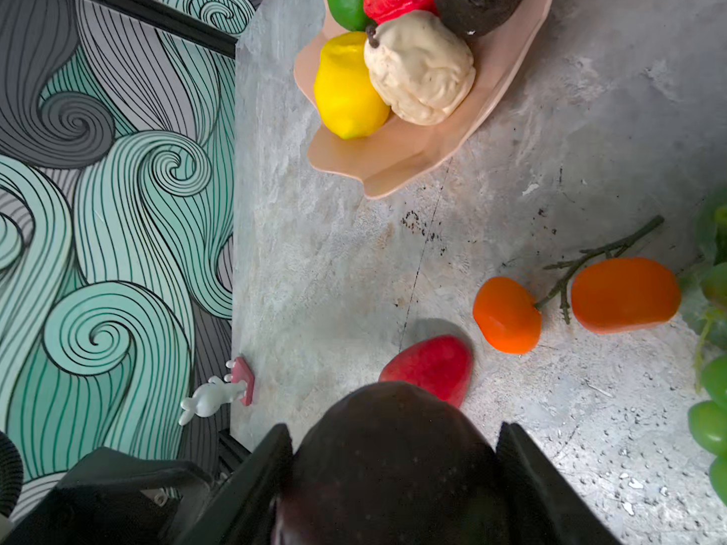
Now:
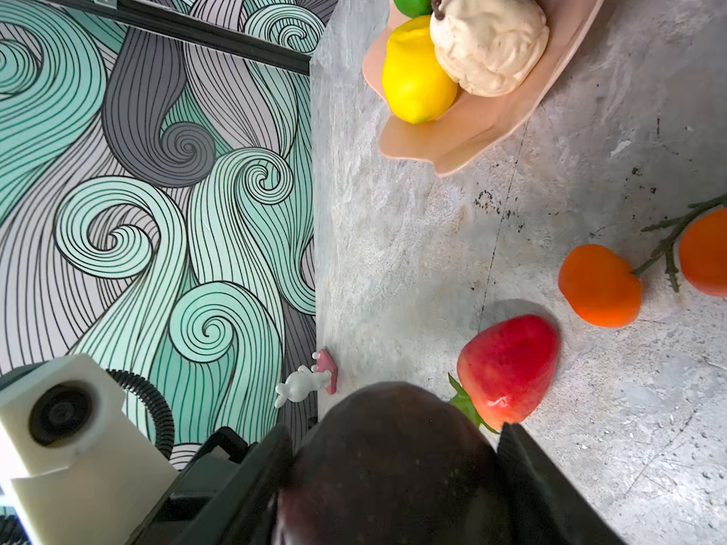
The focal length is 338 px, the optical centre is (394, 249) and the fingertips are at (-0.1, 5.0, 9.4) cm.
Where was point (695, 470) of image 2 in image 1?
[575, 477]
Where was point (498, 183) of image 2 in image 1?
[424, 205]
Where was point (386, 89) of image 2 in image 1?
[317, 99]
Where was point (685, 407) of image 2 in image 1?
[570, 423]
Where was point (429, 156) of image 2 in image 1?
[358, 174]
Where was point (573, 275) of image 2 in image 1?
[487, 304]
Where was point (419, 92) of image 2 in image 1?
[351, 108]
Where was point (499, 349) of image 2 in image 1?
[419, 368]
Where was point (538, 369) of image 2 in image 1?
[453, 387]
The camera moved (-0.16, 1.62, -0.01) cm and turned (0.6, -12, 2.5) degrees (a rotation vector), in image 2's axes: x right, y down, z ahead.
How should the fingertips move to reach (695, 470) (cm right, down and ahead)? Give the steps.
Same point in image 1: (575, 477)
Lens distortion: small, but non-square pixels can throw off triangulation
Depth by eye ≈ 16.4 cm
Right of the camera ≈ 14.7 cm
Down from the camera ≈ 10.1 cm
Offset = (right, down, depth) − fingertips = (14.7, 10.1, 16.4) − (-0.1, 5.0, 9.4) = (14.8, 5.1, 7.0) cm
If I closed now, would that point be between the fingertips? no
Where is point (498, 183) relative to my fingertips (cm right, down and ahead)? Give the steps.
Same point in image 1: (424, 205)
Lens distortion: small, but non-square pixels can throw off triangulation
Depth by eye ≈ 27.5 cm
Right of the camera ≈ 8.5 cm
Down from the camera ≈ -5.1 cm
Offset = (right, down, depth) − fingertips = (8.5, -5.1, 27.5) − (-0.1, 5.0, 9.4) = (8.6, -10.1, 18.1) cm
If I closed now, would that point be between the fingertips? no
